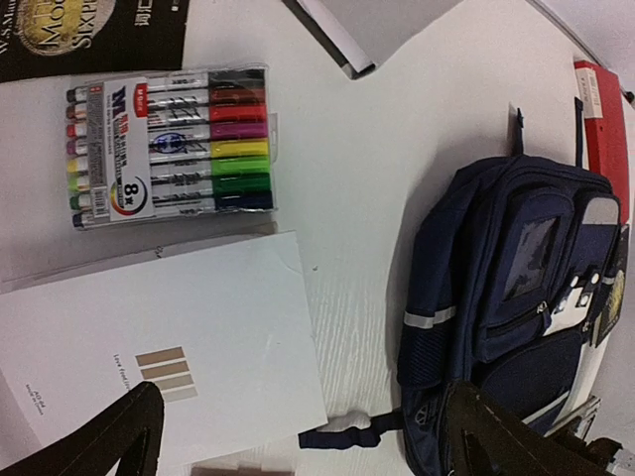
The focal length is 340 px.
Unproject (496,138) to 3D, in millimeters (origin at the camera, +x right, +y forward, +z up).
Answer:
(201, 314, 100)

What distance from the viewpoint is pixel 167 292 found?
185 mm

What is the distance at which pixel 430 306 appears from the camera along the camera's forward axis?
0.260m

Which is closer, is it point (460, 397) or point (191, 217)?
point (460, 397)

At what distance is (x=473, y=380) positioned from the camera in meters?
0.284

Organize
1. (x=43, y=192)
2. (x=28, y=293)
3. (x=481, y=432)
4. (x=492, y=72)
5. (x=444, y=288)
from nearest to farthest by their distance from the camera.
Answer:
(x=481, y=432), (x=28, y=293), (x=43, y=192), (x=444, y=288), (x=492, y=72)

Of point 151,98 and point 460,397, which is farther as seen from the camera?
point 151,98

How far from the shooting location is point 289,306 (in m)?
0.212

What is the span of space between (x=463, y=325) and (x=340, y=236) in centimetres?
13.1

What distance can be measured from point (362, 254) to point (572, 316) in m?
0.321

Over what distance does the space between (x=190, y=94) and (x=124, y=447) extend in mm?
204

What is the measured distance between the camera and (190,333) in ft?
0.631

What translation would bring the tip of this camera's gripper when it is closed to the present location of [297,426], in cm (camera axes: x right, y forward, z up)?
(-0.9, 13.2, -9.5)

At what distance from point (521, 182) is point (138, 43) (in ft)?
1.059

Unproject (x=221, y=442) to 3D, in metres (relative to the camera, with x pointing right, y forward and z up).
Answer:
(-0.063, 0.207, -0.153)

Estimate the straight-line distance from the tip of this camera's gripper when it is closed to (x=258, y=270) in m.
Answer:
0.117

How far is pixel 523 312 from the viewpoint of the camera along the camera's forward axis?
0.287 m

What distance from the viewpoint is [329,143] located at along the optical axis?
25.2cm

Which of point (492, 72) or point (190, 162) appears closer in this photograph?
point (190, 162)

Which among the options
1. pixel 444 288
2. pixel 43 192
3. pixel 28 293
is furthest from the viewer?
pixel 444 288

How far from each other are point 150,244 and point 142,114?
88 mm

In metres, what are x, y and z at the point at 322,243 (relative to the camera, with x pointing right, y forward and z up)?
(0.011, 0.261, -0.009)

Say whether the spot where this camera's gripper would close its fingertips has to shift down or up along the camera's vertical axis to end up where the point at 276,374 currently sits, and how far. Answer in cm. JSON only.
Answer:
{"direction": "down", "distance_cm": 4.5}

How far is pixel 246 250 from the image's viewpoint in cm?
19.8

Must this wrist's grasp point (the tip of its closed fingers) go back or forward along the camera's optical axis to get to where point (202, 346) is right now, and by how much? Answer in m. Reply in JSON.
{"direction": "forward", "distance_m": 0.102}

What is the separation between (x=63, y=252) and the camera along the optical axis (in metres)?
0.193

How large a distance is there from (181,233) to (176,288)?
0.161 feet
